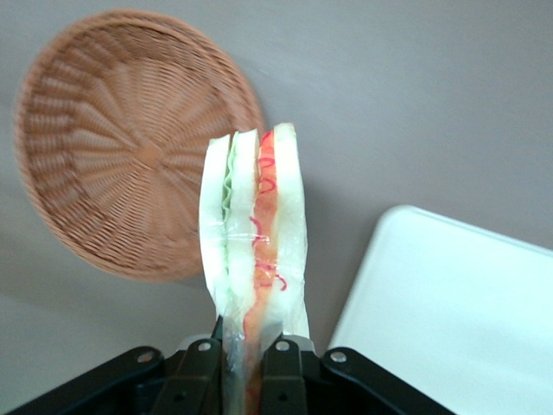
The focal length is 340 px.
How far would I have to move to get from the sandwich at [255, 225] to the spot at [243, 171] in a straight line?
roughly 0.026 m
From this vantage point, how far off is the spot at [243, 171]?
Estimated at 0.148 m.
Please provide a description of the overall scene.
A black gripper holds a wrapped sandwich with white bread and green and orange filling above a plain grey surface. A round, brown wicker basket lies to the upper left, and a white, flat object with rounded corners is at the lower right.
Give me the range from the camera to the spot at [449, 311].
Somewhere near 0.422 m.
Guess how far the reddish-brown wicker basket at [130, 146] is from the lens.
Close to 0.407 m.
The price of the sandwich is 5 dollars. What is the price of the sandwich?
The price of the sandwich is 5 dollars.
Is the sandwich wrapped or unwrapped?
The sandwich is wrapped in clear plastic.
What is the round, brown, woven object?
A wicker basket.
